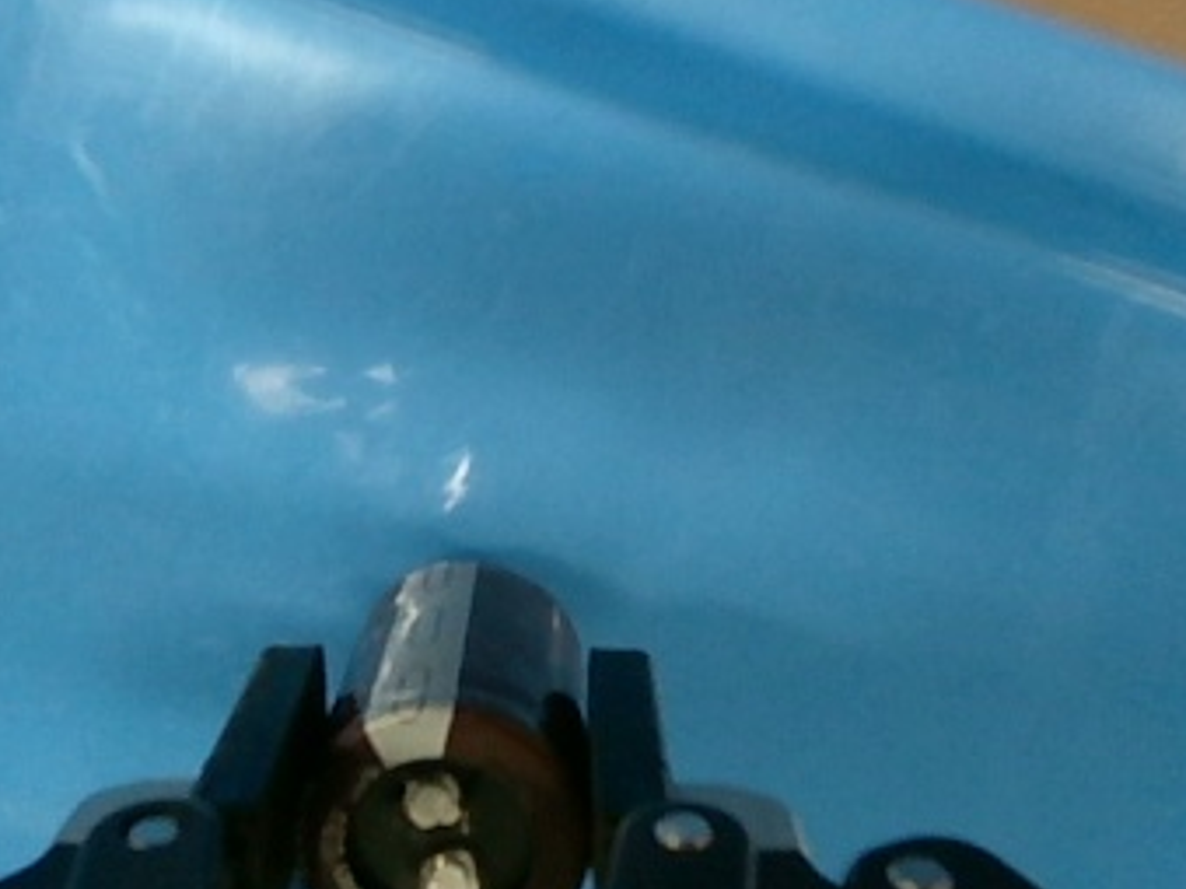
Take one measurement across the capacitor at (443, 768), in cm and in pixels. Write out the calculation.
Real size ≈ 2.6 cm
Endpoints: (327, 768), (586, 768)
Size in the image = 586 − 327 = 259 px
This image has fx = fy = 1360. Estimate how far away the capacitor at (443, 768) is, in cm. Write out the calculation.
Distance from the camera = focal length × real size ÷ size in the image = 1360 × 2.6 ÷ 259 = 13.7 cm
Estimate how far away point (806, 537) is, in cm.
18.6
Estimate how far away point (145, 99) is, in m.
0.181
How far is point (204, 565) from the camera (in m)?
0.188
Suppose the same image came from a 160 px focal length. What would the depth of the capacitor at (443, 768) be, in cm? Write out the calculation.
Distance from the camera = focal length × real size ÷ size in the image = 160 × 2.6 ÷ 259 = 1.6 cm
